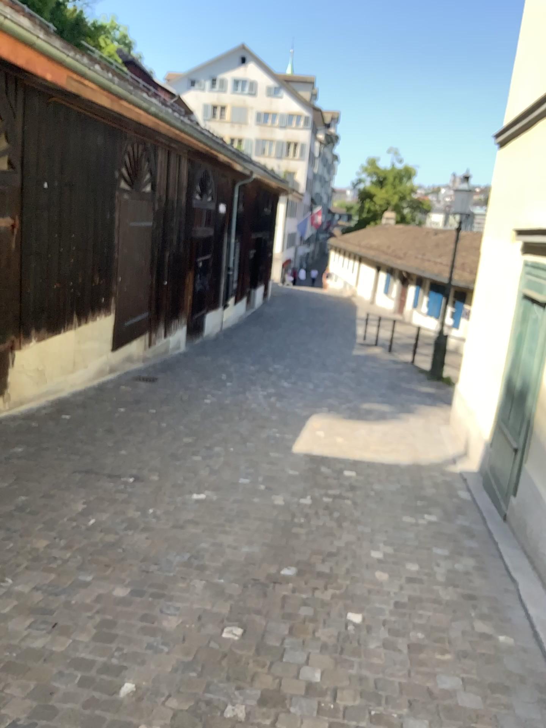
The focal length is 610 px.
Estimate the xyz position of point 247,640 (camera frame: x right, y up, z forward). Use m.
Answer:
(-0.12, -1.22, 2.69)

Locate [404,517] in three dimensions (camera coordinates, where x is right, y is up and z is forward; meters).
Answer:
(0.93, -1.12, 4.41)

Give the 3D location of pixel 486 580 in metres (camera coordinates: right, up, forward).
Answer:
(1.21, -1.25, 3.50)

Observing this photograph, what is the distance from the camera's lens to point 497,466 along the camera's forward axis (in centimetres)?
480

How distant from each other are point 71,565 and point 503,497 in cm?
306

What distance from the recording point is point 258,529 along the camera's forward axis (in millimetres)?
4016

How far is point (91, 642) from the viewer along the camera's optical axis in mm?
2564

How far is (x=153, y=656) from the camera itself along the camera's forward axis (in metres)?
2.50

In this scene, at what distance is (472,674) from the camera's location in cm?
258

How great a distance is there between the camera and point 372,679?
8.11 feet

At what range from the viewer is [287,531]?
4008 millimetres

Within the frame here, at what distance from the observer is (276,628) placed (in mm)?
2799

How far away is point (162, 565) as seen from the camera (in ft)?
10.9

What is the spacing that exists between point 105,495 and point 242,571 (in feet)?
4.76

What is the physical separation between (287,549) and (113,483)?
1.58 m
